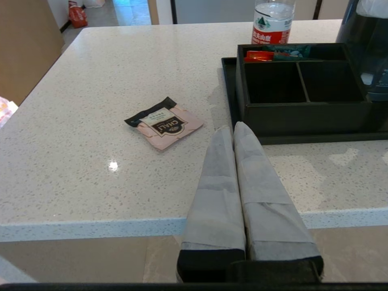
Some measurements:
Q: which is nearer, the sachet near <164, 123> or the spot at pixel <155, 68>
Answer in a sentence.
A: When the sachet near <164, 123> and the spot at pixel <155, 68> are compared by distance to the camera, the closer is the sachet near <164, 123>.
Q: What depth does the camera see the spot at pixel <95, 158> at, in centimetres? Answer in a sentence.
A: From the lens, the spot at pixel <95, 158> is about 35.8 cm away.
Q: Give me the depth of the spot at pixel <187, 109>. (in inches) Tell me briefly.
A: The spot at pixel <187, 109> sits 16.6 in from the camera.
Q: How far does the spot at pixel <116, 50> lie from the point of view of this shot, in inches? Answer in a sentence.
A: The range from the camera to the spot at pixel <116, 50> is 23.4 in.
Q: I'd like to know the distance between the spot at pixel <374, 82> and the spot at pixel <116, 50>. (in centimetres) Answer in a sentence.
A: The real-world distance between the spot at pixel <374, 82> and the spot at pixel <116, 50> is approximately 50.5 cm.
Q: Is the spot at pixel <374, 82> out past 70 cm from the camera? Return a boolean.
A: false
